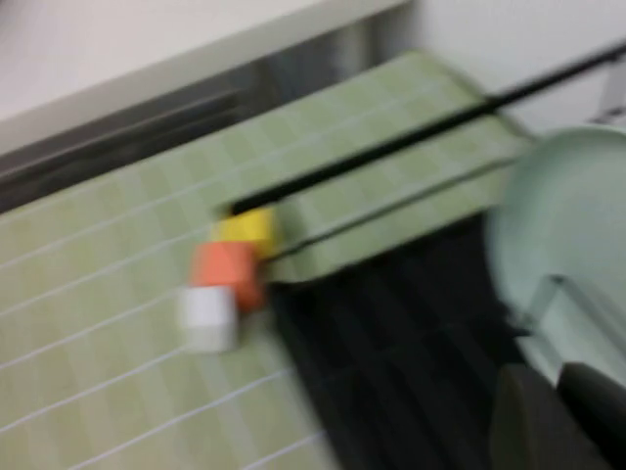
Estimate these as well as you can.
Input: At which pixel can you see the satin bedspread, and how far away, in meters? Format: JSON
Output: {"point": null, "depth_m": null}
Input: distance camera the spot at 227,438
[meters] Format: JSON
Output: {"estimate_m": 0.350}
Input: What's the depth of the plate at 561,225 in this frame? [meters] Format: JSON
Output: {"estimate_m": 0.309}
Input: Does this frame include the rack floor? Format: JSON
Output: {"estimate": true}
